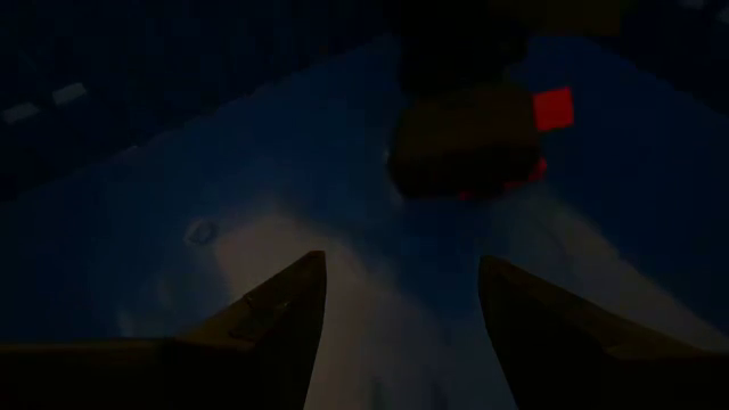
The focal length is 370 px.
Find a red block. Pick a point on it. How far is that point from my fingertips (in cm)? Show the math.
Where the fingertips would meet: at (401, 270), depth ≈ 10.9 cm
Red block: at (553, 101), depth ≈ 28.6 cm
Forward = object depth − fingertip depth = 28.6 − 10.9 = 17.7 cm
Right of the fingertips ≈ 13.5 cm
Down from the fingertips ≈ -10.0 cm
Total distance = √(forward² + right² + down²) = √(17.7² + 13.5² + (-10.0)²) = 24.4 cm
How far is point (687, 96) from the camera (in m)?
0.29
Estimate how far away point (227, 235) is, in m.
0.26
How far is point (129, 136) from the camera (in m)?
0.30
